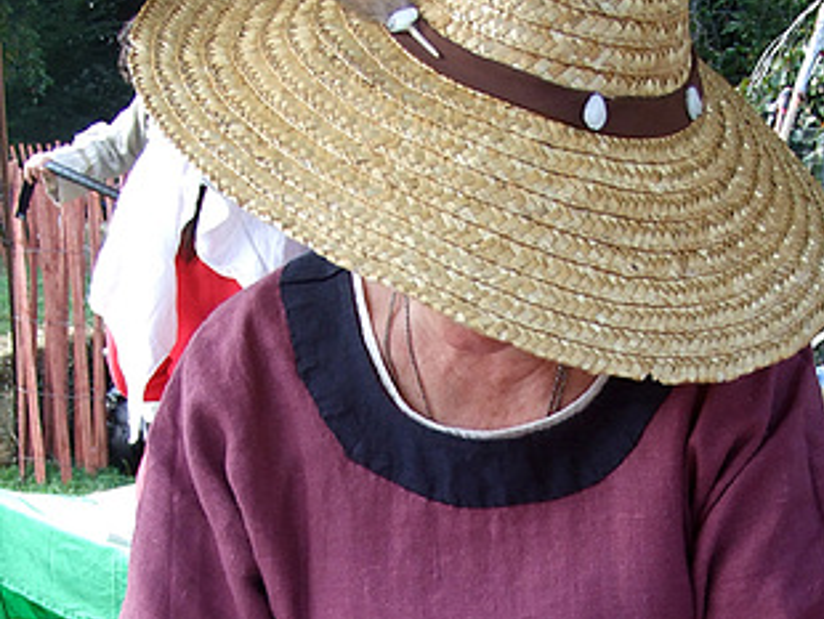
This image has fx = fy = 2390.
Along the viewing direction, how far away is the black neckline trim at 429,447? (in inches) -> The camera is 59.1 in from the black neckline trim at 429,447.
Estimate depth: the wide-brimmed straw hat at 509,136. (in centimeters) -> About 140.0 cm from the camera.
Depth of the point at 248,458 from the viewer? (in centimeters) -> About 151.5 cm from the camera.
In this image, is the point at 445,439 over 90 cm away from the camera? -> yes
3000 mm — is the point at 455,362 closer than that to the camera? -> yes
